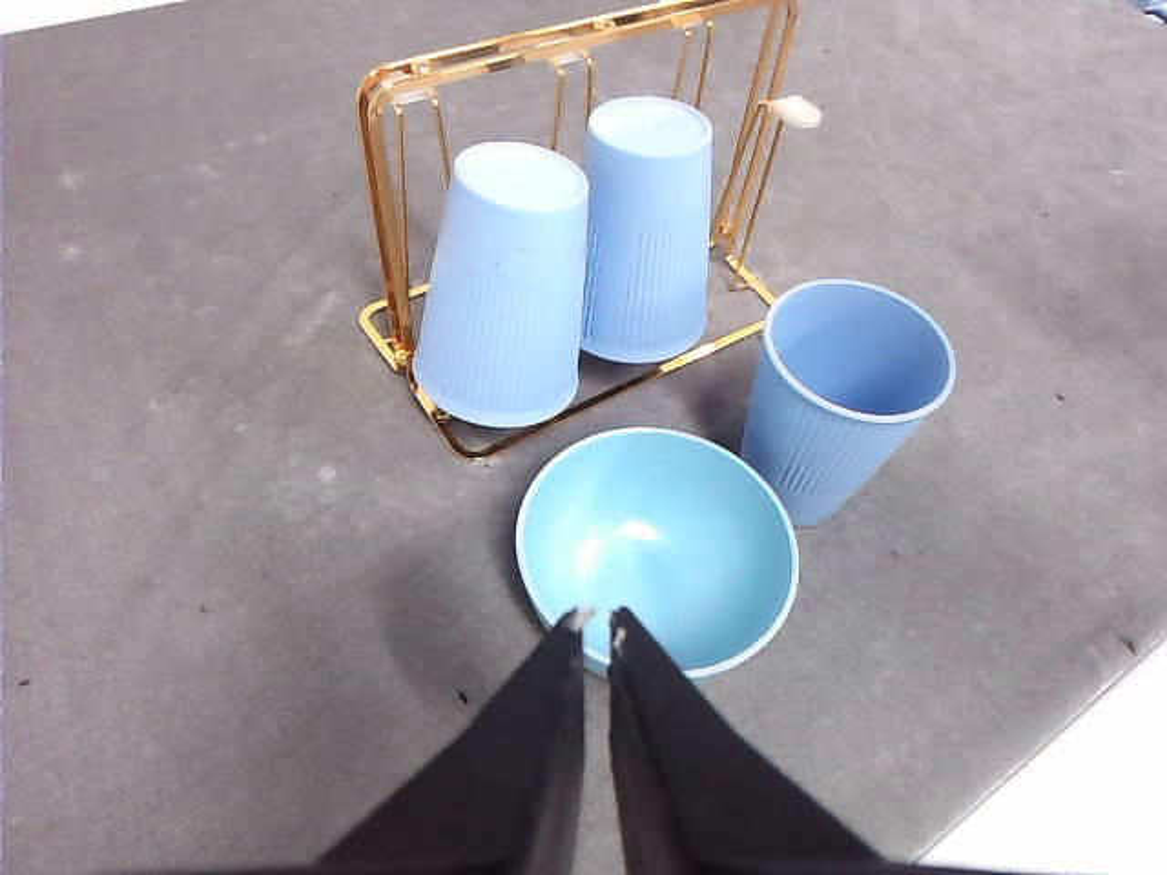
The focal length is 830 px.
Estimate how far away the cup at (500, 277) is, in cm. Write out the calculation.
True size ≈ 12.6 cm
Edge pixels: (491, 426), (510, 142)
Apparent size = √((510 - 491)² + (426 - 142)²) = 285 px
Depth = focal length · true size / apparent size = 830 · 12.6 / 285 = 36.7 cm
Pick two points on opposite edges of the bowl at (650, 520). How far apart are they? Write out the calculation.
True size ≈ 11.9 cm
Edge pixels: (518, 553), (795, 553)
Apparent size = 795 - 518 = 277 px
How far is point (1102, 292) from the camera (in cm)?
56.9
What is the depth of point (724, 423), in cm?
46.7
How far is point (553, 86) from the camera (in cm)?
65.3
